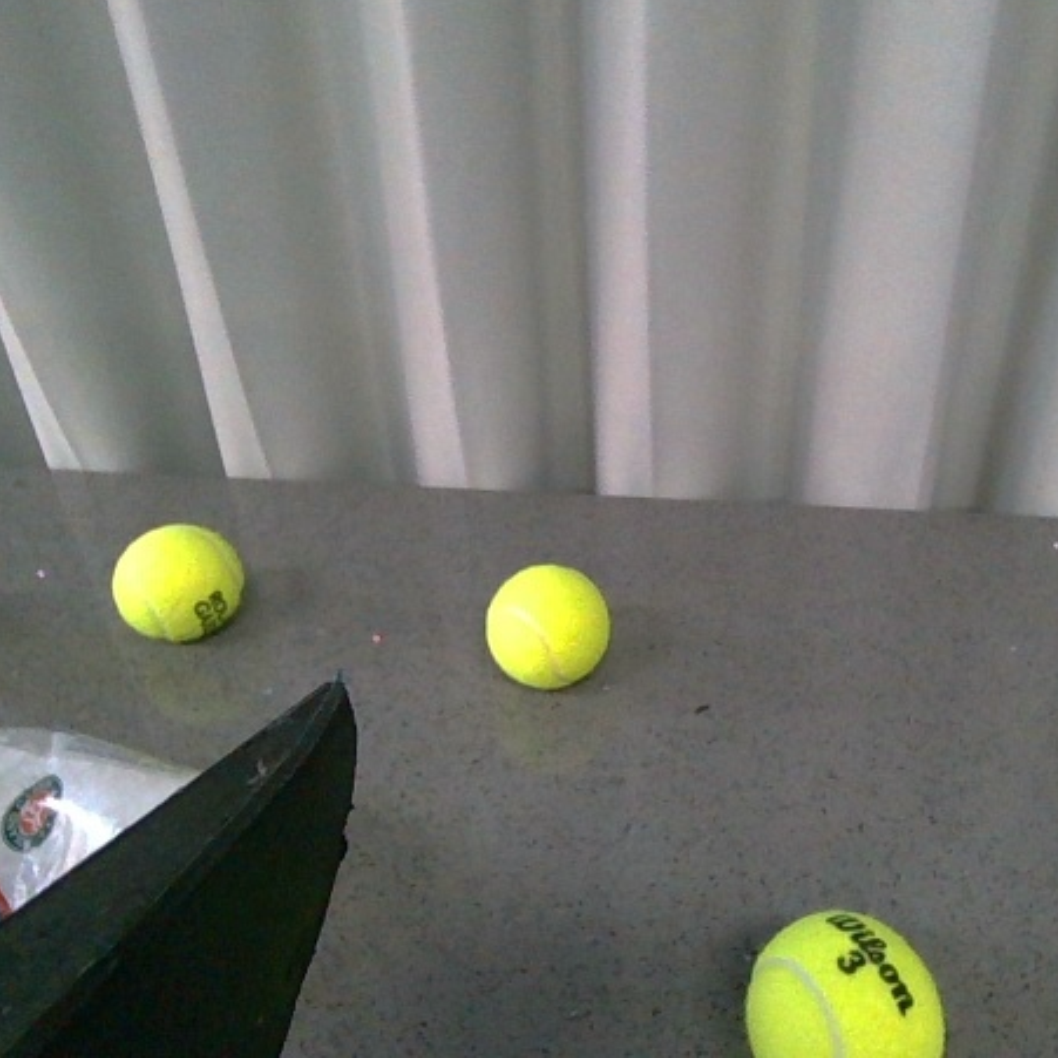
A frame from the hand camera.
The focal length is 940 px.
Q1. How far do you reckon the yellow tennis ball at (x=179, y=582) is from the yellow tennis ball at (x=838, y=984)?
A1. 41.7 centimetres

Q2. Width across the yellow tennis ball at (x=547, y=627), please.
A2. 6.5 centimetres

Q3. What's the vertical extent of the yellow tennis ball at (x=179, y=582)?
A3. 5.8 centimetres

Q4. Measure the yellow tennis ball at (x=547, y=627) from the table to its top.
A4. 6.4 centimetres

